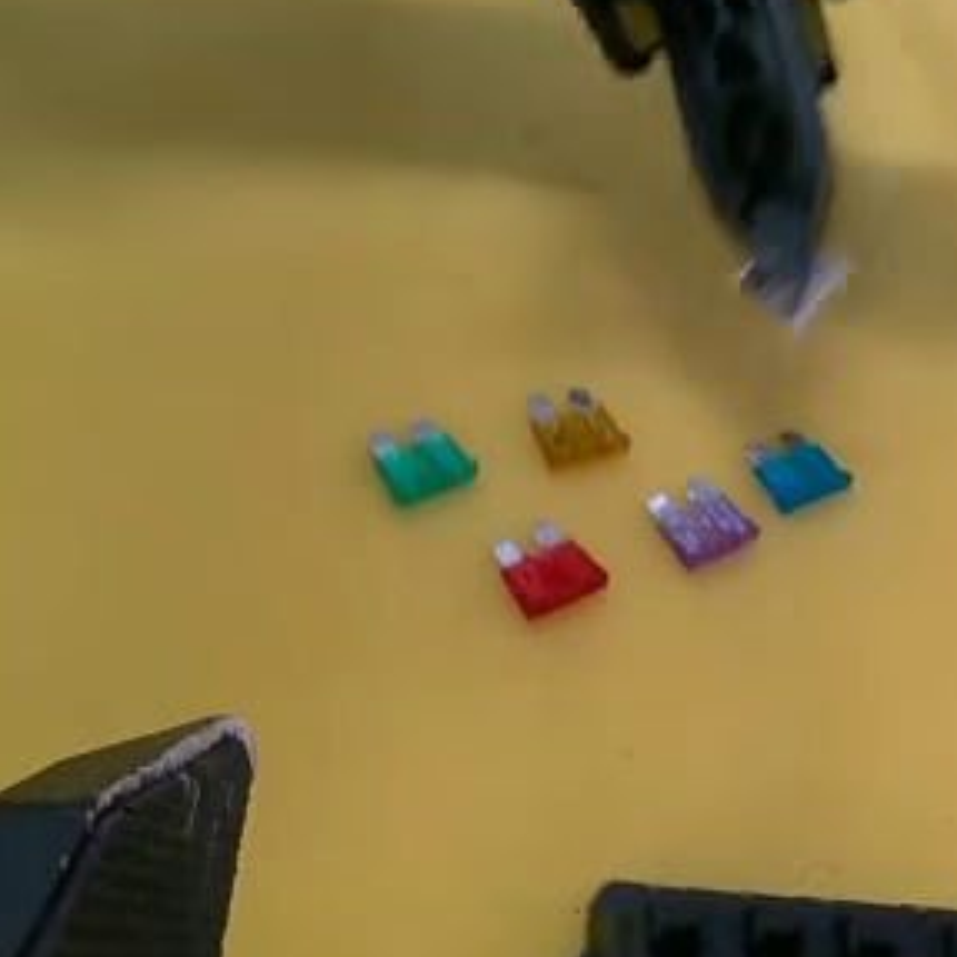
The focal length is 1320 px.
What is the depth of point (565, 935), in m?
0.216
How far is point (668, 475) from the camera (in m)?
0.276
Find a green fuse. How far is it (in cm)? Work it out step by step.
Position in the image: (421, 465)
Endpoints: (382, 474), (460, 444)
Size in the image = sqrt((460 - 382)**2 + (474 - 444)**2) = 84 px
Real size ~ 1.7 cm
Depth = focal length * real size / size in the image = 1320 * 1.7 / 84 = 26.7 cm
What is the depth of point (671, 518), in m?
0.266
